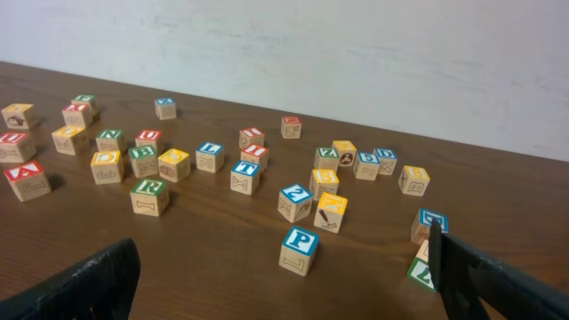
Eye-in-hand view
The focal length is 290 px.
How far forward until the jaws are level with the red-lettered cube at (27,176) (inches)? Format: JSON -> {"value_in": 8.1}
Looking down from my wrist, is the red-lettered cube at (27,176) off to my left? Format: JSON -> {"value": true}
